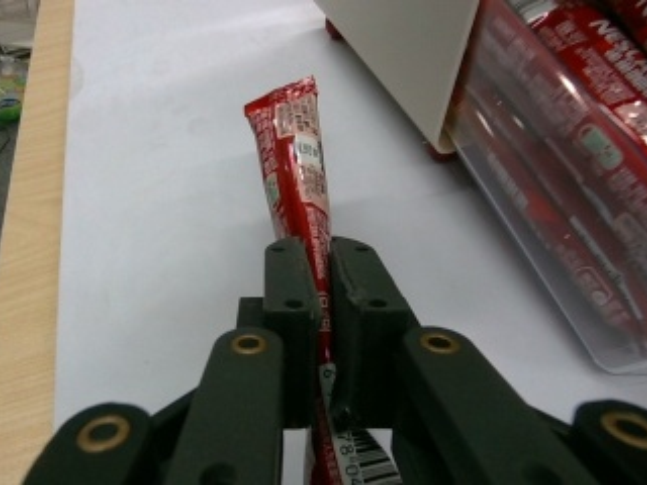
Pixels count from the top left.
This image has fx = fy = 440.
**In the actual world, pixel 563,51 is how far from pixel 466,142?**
4.1 cm

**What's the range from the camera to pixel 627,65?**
16.2 cm

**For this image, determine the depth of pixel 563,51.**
14.4 cm

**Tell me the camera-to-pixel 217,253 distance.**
17.6 cm

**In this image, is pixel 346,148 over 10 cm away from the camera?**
yes

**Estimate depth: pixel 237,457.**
4.9 cm

